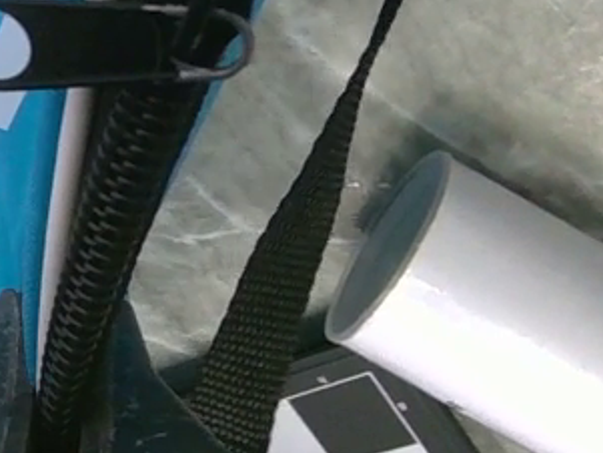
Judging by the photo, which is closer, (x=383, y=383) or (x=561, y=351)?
(x=561, y=351)

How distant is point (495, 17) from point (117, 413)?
8.22 inches

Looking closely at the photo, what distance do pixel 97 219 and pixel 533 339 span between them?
18.8 centimetres

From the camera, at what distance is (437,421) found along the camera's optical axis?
0.328 m

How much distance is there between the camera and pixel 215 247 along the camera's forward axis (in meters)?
0.331

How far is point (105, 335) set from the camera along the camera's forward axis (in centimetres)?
10.6

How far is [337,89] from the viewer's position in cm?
28.9

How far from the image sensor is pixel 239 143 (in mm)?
306

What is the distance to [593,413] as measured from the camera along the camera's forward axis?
0.261 metres

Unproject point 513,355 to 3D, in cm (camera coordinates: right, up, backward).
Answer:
(5.6, -3.5, -25.6)

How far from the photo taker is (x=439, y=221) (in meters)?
0.252

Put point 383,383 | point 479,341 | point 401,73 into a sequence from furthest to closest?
point 383,383, point 401,73, point 479,341

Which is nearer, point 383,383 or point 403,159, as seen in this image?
point 403,159

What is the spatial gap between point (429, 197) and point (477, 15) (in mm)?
56

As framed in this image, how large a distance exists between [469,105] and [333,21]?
50mm

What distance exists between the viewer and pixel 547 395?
260mm

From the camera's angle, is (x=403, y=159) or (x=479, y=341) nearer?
(x=479, y=341)

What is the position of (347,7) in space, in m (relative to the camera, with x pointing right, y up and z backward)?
(0.013, 0.068, -0.274)

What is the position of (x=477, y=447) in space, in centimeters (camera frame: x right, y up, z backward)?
(6.5, -8.5, -35.7)

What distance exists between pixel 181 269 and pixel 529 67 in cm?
14.5

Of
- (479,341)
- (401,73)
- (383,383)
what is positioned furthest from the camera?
(383,383)

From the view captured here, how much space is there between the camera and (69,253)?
9.4 centimetres

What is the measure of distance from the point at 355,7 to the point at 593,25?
0.066 m
